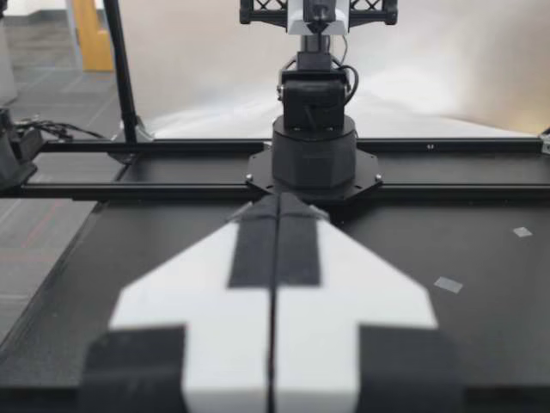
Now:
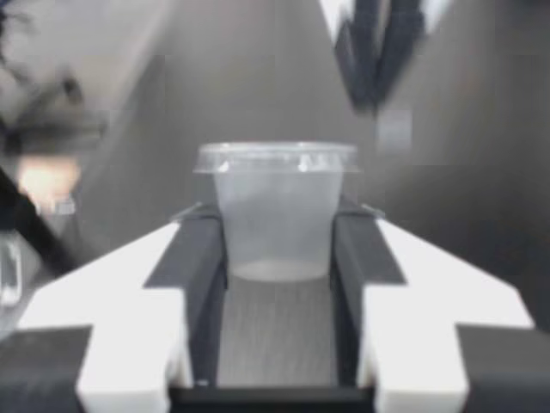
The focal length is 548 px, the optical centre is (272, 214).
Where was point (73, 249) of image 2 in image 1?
out of view
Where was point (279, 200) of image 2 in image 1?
out of view
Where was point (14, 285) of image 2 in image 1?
out of view
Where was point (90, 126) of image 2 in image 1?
out of view
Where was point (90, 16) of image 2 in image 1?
out of view
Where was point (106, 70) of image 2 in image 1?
out of view
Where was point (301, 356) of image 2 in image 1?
out of view
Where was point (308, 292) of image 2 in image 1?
out of view
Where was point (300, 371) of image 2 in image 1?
out of view
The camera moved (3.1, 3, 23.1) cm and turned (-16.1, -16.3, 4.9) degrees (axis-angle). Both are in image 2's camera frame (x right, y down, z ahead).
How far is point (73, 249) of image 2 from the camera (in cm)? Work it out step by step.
In image 1: out of view, so can't triangulate
Depth by eye ≈ 33.0 cm
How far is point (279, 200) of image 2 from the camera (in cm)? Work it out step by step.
In image 1: out of view, so can't triangulate
Depth by eye ≈ 9.9 cm
